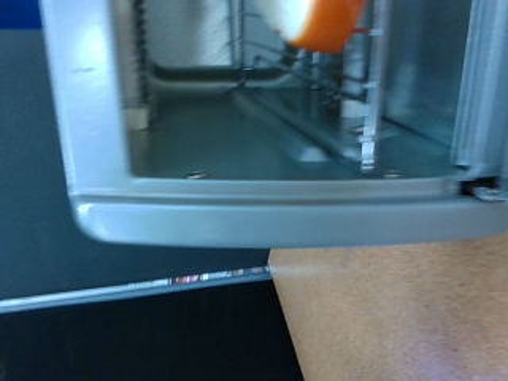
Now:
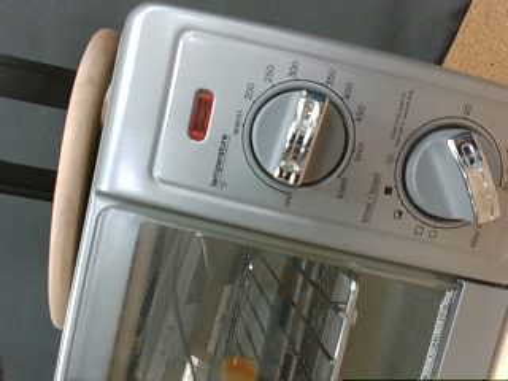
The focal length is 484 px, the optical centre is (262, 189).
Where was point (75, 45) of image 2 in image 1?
out of view
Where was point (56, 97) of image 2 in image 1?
out of view
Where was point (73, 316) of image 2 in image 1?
out of view
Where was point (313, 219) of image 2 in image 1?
out of view
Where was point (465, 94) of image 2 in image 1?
out of view
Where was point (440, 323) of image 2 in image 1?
out of view
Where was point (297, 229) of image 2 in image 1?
out of view
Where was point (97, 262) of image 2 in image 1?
out of view
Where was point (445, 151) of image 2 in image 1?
out of view
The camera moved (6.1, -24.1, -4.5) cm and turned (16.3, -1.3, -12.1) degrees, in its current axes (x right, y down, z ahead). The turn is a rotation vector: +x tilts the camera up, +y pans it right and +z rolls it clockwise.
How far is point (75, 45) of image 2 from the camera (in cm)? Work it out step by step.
Same point in image 1: out of view, so can't triangulate
Estimated depth ≈ 46.0 cm
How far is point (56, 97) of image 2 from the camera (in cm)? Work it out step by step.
Same point in image 1: out of view, so can't triangulate
Estimated depth ≈ 33.9 cm
